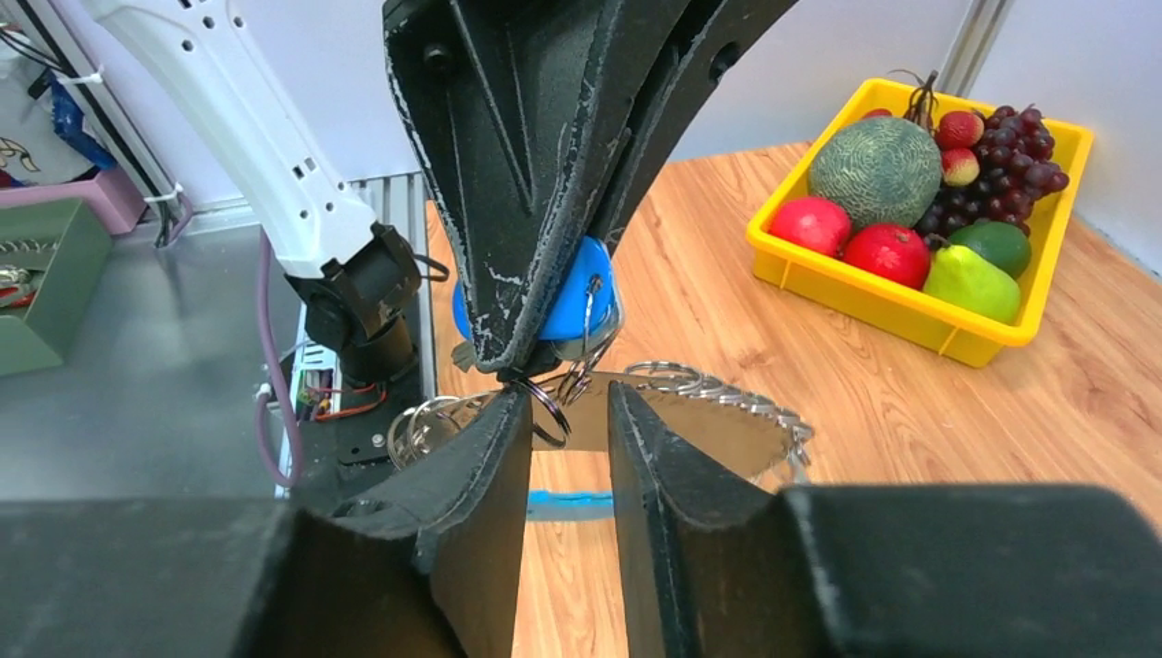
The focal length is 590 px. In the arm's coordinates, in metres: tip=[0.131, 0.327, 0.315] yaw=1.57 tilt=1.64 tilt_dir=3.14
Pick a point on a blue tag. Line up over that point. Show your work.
Blue tag: pixel (562, 328)
Going straight down, the gripper lands at: (551, 396)
Error right in the image ≈ 0.004 m
Error up in the image ≈ -0.005 m, after correcting for the viewing angle (in raw pixels, the point is above the landing spot)
Image right, in the arm's axes = (cos(yaw), sin(yaw)) = (cos(1.57), sin(1.57)) = (0.001, 1.000)
Image up, in the arm's axes = (-sin(yaw), cos(yaw)) = (-1.000, 0.001)
Move = error right × image right + error up × image up = 0.004 × (0.001, 1.000) + (-0.005) × (-1.000, 0.001) = (0.005, 0.004) m
Goal = tip + move = (0.131, 0.327) + (0.005, 0.004) = (0.136, 0.331) m
Distance to move = √(0.005² + 0.004²) = 0.006 m
Lined up to begin with (within 0.02 m)? 0.006 < 0.02, so yes
